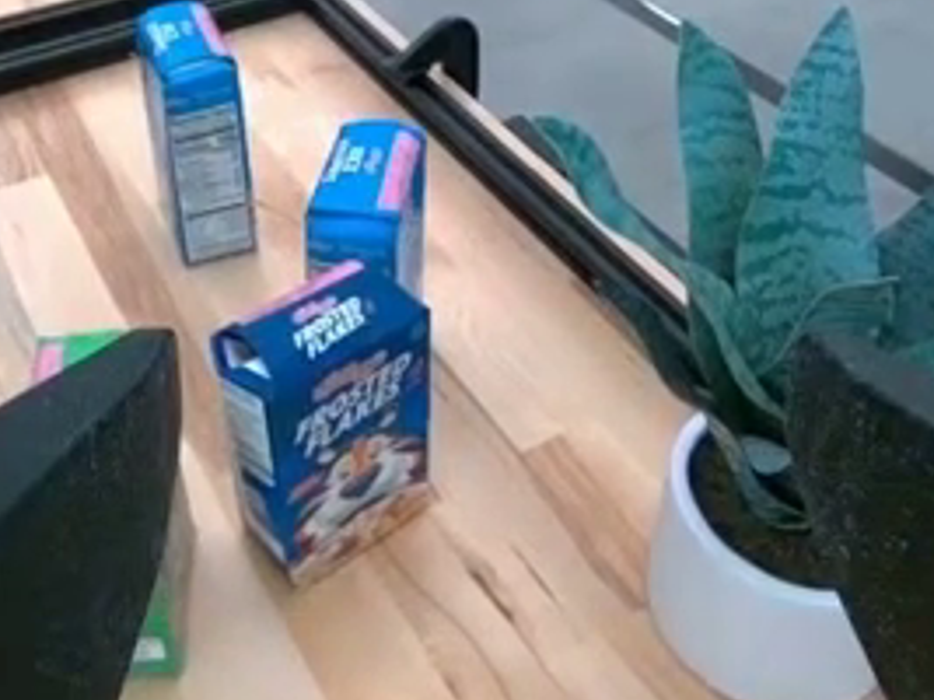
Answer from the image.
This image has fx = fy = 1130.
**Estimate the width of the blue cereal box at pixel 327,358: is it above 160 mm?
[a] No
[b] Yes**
[a] No

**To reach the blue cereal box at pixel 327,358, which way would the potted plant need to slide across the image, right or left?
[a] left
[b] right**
[a] left

